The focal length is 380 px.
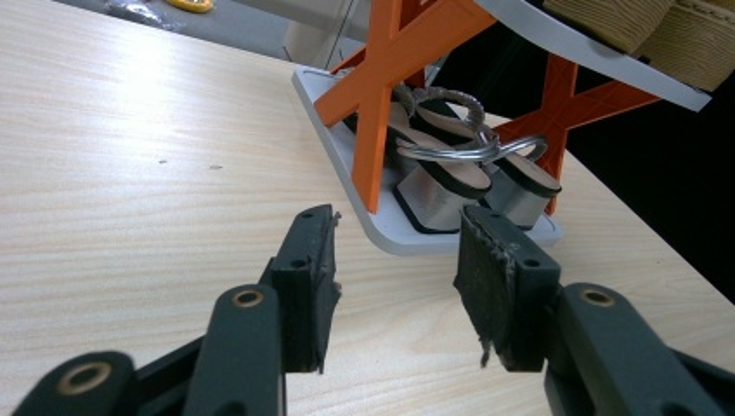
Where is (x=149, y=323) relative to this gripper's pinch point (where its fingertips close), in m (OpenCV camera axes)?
(-0.108, 0.045, 0.056)

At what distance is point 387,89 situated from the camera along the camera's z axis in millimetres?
267

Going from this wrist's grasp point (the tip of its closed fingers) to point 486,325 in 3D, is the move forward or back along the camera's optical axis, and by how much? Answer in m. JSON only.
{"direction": "back", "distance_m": 0.028}

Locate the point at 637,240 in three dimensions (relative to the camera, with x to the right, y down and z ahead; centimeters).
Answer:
(36.3, 4.2, 50.1)

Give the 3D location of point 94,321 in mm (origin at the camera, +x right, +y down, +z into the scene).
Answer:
(-117, 49, 160)

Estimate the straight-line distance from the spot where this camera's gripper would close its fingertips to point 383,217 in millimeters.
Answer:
171

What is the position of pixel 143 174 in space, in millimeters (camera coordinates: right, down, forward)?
(-137, -21, 229)

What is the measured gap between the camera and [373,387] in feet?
0.640

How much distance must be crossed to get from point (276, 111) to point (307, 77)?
84 mm

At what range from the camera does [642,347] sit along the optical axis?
53 mm

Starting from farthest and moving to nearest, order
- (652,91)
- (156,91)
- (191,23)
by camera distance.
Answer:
(191,23) → (156,91) → (652,91)

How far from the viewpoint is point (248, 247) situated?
22.4 cm

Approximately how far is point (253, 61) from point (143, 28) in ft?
0.341

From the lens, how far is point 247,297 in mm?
70

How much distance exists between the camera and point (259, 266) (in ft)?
0.713

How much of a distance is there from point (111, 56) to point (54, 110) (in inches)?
3.56

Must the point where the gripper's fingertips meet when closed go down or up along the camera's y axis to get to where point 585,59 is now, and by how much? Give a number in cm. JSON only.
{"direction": "up", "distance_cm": 8.5}

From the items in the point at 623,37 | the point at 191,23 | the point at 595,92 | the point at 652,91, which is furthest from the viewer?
the point at 191,23

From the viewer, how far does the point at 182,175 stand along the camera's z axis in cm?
24.1

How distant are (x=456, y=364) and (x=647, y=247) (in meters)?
0.423

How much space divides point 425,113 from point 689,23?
0.780 ft

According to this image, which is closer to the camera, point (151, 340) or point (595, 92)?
point (151, 340)

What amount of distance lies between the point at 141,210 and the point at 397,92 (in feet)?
0.952

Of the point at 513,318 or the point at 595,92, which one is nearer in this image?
the point at 513,318

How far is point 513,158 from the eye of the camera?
0.344 meters

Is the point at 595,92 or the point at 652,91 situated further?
the point at 595,92

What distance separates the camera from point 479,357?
24.1 centimetres
